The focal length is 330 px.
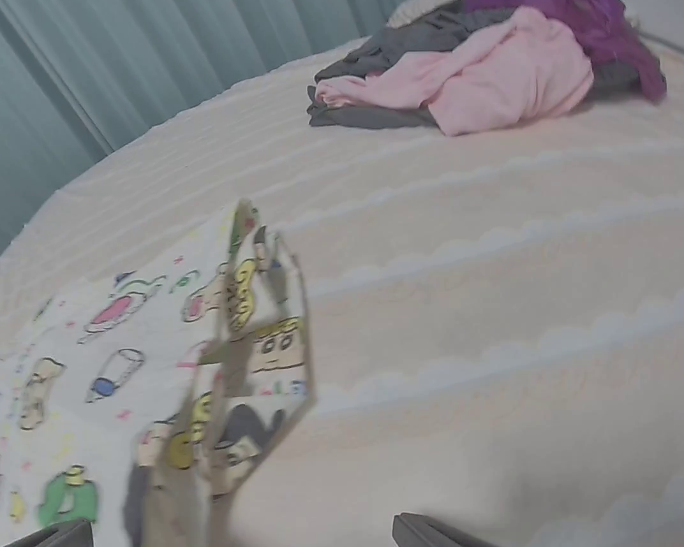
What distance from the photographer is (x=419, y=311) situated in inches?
6.82

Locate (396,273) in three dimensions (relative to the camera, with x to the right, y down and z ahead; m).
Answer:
(0.031, 0.000, 0.198)

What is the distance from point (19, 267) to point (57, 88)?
1.146 meters

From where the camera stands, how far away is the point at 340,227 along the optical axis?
0.799 feet

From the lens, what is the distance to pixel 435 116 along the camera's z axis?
1.073ft

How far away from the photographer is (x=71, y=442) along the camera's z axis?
10.4 centimetres

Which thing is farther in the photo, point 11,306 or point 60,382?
point 11,306

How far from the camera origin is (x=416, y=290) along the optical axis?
0.607 feet

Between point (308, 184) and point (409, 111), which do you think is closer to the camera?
point (308, 184)

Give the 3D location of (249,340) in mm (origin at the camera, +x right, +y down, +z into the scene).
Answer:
(-51, 37, 178)

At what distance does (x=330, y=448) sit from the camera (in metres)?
0.125

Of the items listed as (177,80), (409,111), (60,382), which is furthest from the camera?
(177,80)

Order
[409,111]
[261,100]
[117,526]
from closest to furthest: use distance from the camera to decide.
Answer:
[117,526] < [409,111] < [261,100]

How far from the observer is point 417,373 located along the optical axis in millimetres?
146

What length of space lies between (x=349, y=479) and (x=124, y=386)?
11.3 centimetres

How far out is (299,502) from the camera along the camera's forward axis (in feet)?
0.356

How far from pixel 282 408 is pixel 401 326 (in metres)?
0.071

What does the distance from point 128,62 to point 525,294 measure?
1.661 meters

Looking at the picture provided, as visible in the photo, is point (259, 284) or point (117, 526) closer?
point (117, 526)

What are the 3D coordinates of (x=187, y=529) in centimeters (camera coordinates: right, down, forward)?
(-5.3, 9.4, 8.9)

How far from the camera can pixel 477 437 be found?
119 mm

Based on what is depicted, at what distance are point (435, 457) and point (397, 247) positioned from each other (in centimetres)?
13.0

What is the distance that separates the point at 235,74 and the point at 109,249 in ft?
4.215
